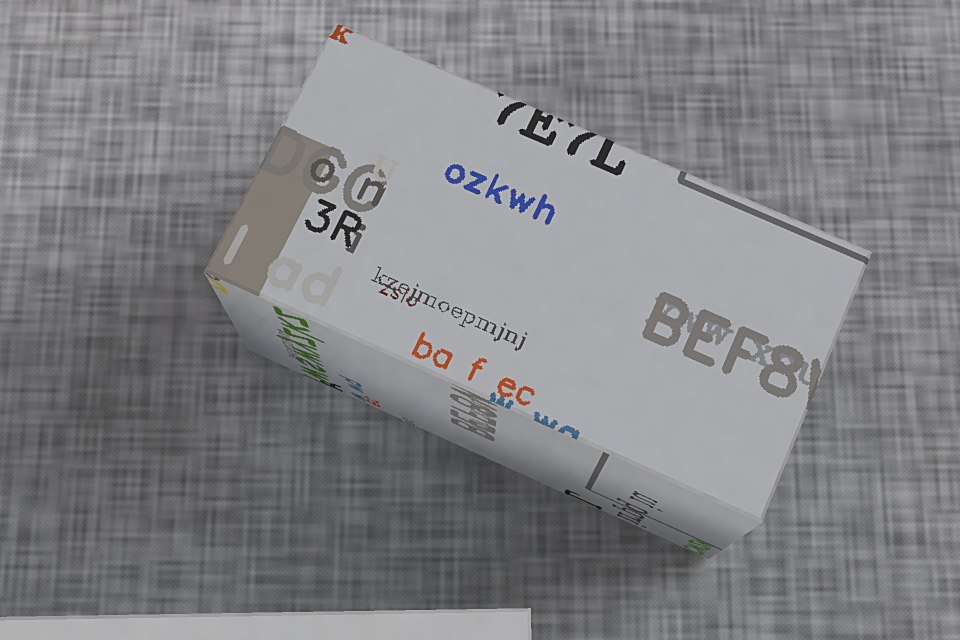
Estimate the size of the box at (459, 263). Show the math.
True span ≈ 13.8 cm
Endpoints: (254, 176), (806, 412)
Span in the image = √((806 - 254)² + (412 - 176)²) = 600 px
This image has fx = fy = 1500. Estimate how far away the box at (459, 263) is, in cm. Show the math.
Depth = focal length · true span / span in the image = 1500 · 13.8 / 600 = 34.5 cm
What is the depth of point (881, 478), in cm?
40.8
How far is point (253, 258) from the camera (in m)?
0.34
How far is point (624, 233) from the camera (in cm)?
34.7
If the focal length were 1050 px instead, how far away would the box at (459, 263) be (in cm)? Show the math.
Depth = focal length · true span / span in the image = 1050 · 13.8 / 600 = 24.1 cm
